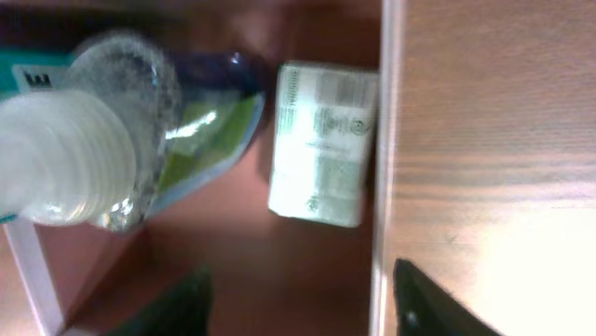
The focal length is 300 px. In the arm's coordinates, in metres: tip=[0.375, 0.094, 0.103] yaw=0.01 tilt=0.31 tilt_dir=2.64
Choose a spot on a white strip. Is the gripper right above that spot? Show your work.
White strip: pixel (21, 233)
Going straight down, the gripper lands at: (335, 190)
Offset right in the image ≈ -0.166 m
Offset up in the image ≈ -0.022 m
Image right, in the arm's axes = (cos(yaw), sin(yaw)) = (cos(0.01), sin(0.01)) = (1.000, 0.010)
Image up, in the arm's axes = (-sin(yaw), cos(yaw)) = (-0.010, 1.000)
Move = offset right × image right + offset up × image up = -0.166 × (1.000, 0.010) + (-0.022) × (-0.010, 1.000) = (-0.166, -0.024) m
New position = tip + move = (0.375, 0.094) + (-0.166, -0.024) = (0.209, 0.070) m
Distance to move = √((-0.166)² + (-0.024)²) = 0.168 m
Lined up (within 0.02 m)? 0.168 ≥ 0.02, so no
